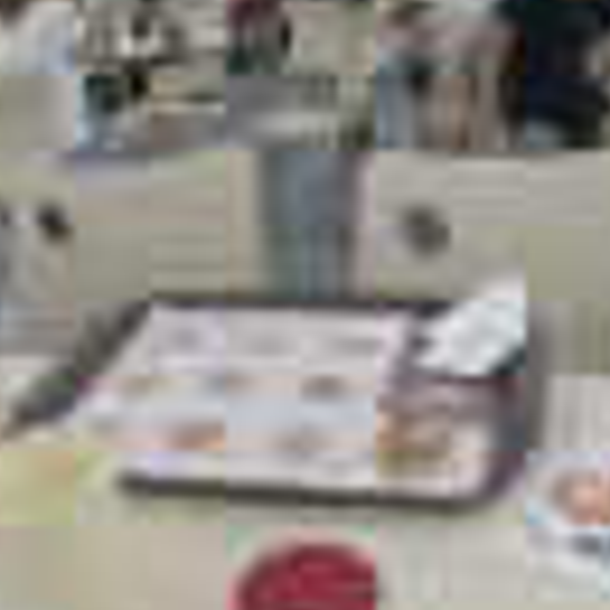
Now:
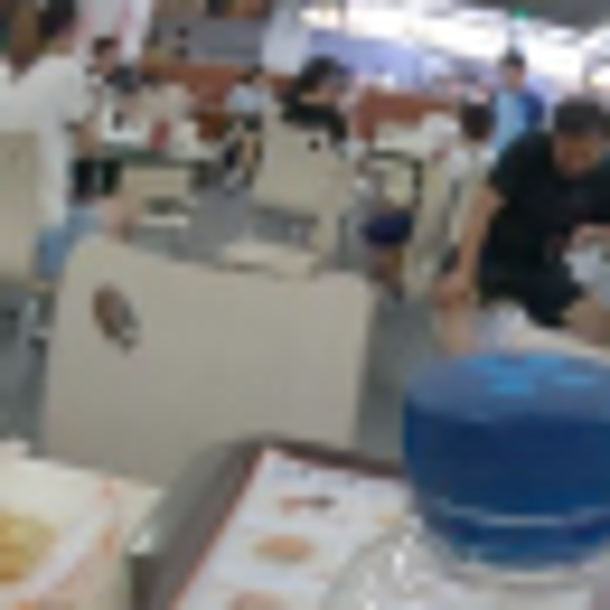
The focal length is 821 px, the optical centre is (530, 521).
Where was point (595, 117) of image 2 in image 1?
out of view
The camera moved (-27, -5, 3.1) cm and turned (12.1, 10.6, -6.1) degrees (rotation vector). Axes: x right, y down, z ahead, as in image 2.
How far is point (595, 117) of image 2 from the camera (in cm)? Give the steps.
In image 1: out of view, so can't triangulate
Estimated depth ≈ 238.1 cm
